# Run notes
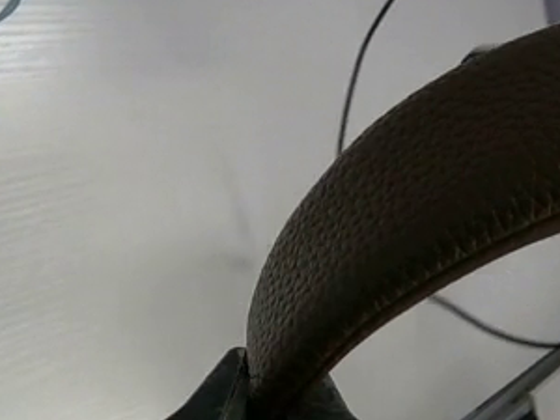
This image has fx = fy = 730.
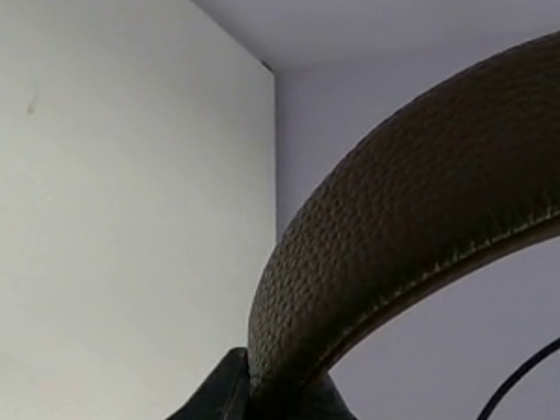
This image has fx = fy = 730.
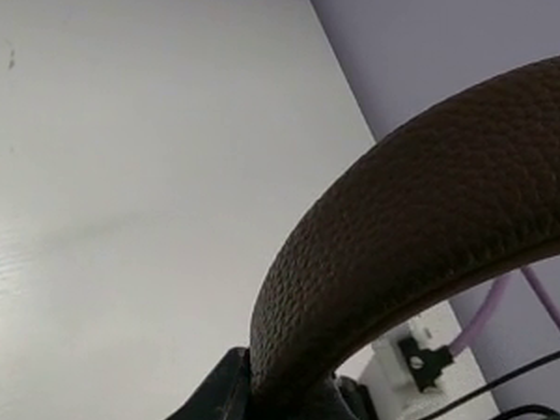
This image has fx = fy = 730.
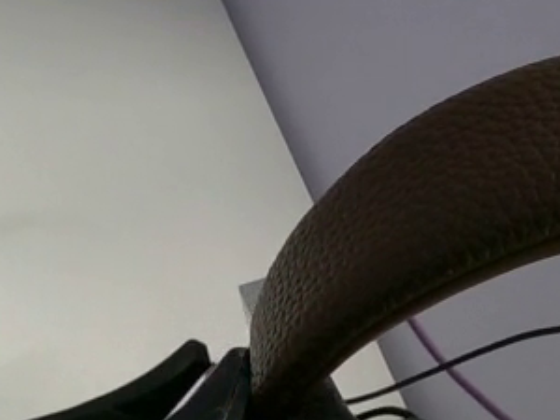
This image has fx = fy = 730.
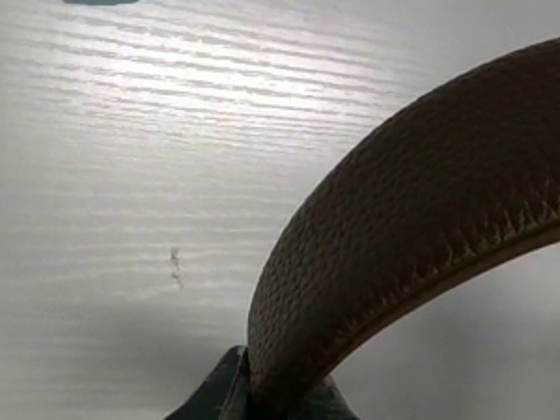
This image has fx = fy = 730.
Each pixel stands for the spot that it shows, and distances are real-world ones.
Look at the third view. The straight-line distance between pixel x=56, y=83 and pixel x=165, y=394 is 27.0 centimetres.
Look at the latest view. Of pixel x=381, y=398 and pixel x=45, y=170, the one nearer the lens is pixel x=45, y=170.
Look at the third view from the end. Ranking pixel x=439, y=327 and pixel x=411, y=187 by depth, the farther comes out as pixel x=439, y=327.
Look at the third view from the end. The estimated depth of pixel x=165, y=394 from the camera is 55.9 centimetres.
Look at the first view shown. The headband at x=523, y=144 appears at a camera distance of 9.2 centimetres.
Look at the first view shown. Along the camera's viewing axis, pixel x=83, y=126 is 40.0 centimetres out.
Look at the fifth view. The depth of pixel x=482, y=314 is 29.5 centimetres.
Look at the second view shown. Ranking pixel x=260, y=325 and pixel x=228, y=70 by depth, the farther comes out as pixel x=228, y=70.
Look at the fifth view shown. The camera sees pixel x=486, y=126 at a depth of 9.8 centimetres.
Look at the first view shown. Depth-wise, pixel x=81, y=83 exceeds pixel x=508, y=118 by 30.7 centimetres.
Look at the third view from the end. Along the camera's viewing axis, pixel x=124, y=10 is 70.9 centimetres out.
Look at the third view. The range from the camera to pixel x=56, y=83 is 61.7 centimetres.
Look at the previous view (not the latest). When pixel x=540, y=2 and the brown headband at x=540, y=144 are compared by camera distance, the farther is pixel x=540, y=2.
